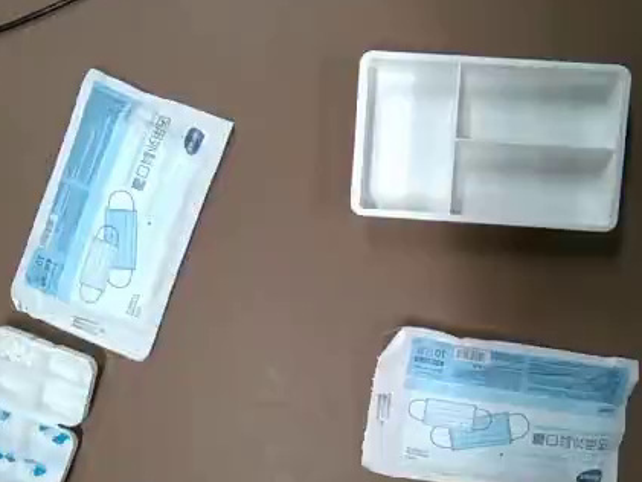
Query: If a horizontal line sweeps down the photo from its top edge, which would it touch first, the first-aid kit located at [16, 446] or the blue-printed packet located at [141, 154]?
Result: the blue-printed packet
Query: If this photo is mirrored horizontally, which side of the first-aid kit will the blue-printed packet located at [141, 154] be on, left or right?
Result: left
Query: Is the first-aid kit the wrong answer to 'which is more to the left in this image, the first-aid kit or the blue-printed packet located at [141, 154]?'
Result: no
